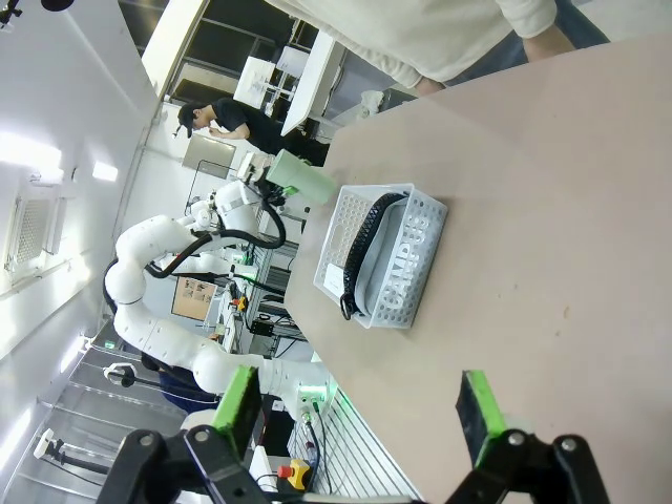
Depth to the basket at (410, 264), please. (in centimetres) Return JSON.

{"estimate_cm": 54.2}

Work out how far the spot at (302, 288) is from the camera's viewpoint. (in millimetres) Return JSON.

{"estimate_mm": 1096}

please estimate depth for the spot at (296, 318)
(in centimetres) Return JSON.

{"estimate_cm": 108.2}

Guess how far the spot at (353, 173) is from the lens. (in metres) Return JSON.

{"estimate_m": 0.949}

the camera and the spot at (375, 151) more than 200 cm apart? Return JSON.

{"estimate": false}

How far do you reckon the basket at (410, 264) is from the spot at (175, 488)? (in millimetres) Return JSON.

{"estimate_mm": 482}

